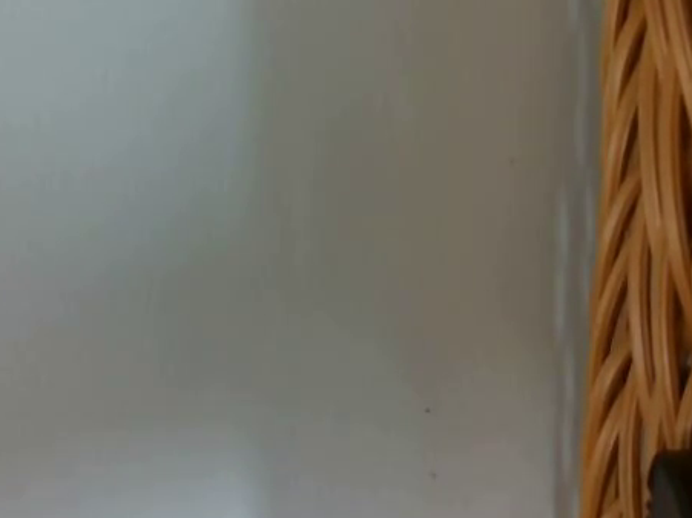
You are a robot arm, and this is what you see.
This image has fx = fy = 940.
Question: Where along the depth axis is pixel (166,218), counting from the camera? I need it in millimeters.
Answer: 122

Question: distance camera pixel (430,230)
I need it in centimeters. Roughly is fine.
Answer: 14

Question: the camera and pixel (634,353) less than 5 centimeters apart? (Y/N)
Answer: N

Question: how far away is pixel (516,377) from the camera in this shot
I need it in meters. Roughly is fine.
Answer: 0.15

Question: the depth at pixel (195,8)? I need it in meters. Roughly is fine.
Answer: 0.12

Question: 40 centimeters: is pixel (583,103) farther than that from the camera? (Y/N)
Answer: N

